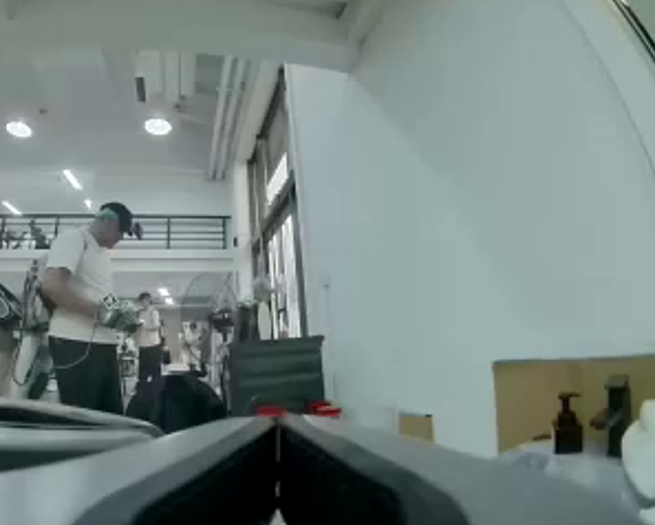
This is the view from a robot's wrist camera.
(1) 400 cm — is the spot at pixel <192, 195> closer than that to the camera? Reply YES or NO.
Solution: NO.
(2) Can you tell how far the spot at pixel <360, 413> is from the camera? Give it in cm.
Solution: 142.8 cm.
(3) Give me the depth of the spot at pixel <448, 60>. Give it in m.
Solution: 1.158 m.
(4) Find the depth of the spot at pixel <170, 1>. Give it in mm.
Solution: 1335 mm.
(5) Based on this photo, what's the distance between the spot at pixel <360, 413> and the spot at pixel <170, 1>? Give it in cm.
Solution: 227.4 cm.
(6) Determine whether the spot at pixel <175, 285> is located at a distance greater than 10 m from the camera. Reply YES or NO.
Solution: NO.
